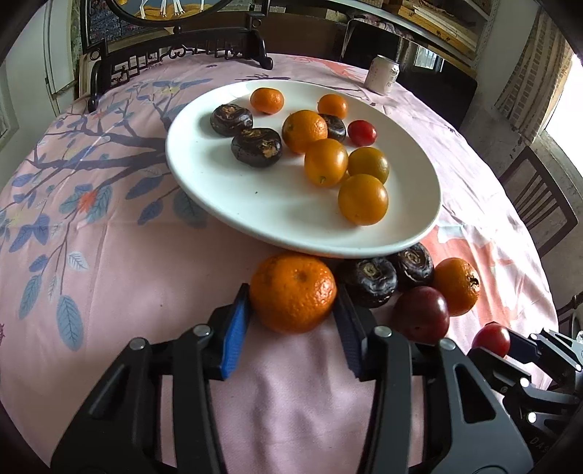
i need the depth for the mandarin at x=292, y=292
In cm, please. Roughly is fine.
~10 cm
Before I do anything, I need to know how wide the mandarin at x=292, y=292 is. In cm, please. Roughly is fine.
~4 cm
